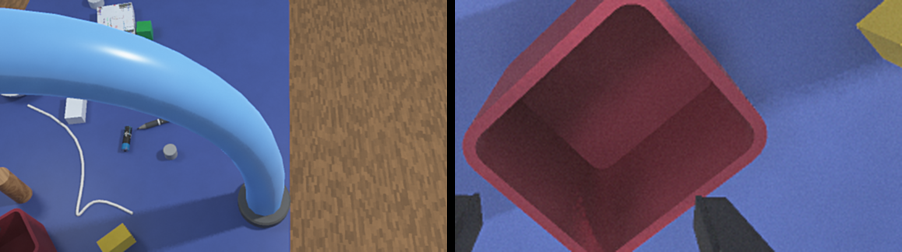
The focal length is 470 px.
Depth of the bin seen at (x=613, y=121) from the viewer, in centimeters?
25.9 cm
Determine whether pixel (x=885, y=75) is positioned at a distance of less than 12 cm from the camera. Yes or no?
no
Measure how far the bin seen at (x=613, y=121) and pixel (x=773, y=191) are from each other. Answer in centimeters.
10.7 cm
Can you tell how far pixel (x=835, y=49) is from the camera, in centimeters?
26.4 cm
If I drew a straight line from pixel (x=497, y=209) to pixel (x=885, y=75), how long would it be, in centimeters?
23.2 cm
What's the depth of pixel (x=773, y=191) in this frame, in centimeters?
29.6 cm
